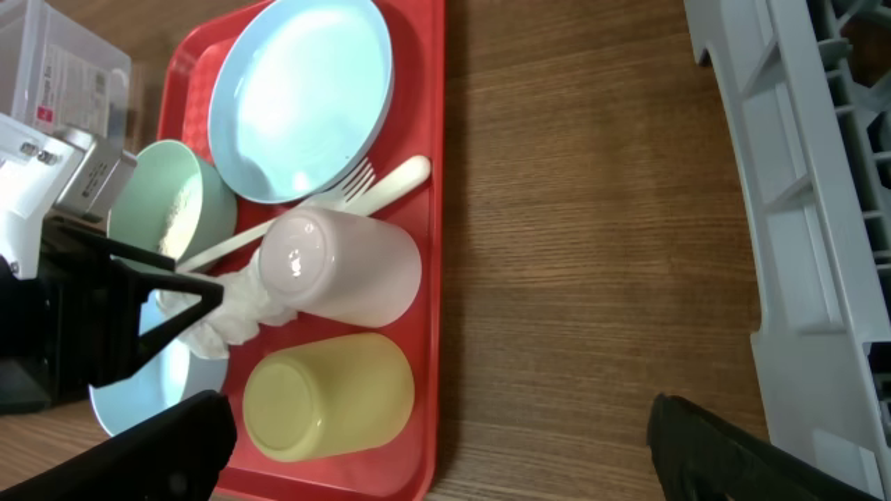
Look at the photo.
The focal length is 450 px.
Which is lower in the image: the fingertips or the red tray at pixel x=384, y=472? the red tray at pixel x=384, y=472
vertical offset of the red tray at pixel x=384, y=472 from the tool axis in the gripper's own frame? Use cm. 18.3 cm down
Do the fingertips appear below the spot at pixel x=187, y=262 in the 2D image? yes
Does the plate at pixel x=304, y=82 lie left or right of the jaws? left
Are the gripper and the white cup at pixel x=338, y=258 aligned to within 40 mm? no
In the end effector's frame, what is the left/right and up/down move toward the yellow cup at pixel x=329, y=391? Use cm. 5.8 cm to the left / 9.1 cm down
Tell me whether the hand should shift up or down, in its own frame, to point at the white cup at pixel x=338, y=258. down
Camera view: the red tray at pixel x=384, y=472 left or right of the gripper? left
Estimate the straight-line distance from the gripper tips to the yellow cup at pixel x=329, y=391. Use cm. 15.2 cm
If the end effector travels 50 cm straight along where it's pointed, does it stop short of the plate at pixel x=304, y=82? no
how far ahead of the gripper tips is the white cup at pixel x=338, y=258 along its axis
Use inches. 5.6 in
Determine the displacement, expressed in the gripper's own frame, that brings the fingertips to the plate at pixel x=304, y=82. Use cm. 11.8 cm to the left / 4.2 cm up / 33.1 cm forward
